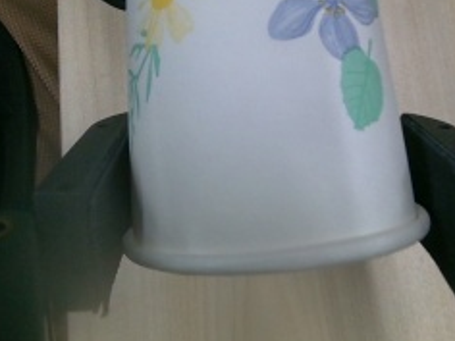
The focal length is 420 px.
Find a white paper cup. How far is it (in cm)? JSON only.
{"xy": [274, 187], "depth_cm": 5.9}
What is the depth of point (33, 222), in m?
0.063
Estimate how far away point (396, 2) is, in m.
0.157
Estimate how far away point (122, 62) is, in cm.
16.6
